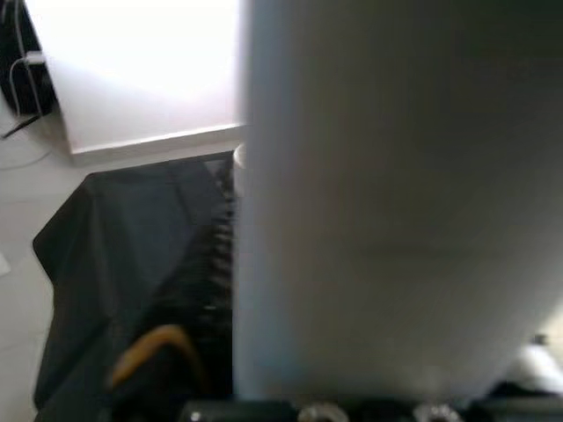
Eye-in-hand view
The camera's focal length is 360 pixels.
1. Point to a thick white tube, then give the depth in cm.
(386, 194), 5 cm
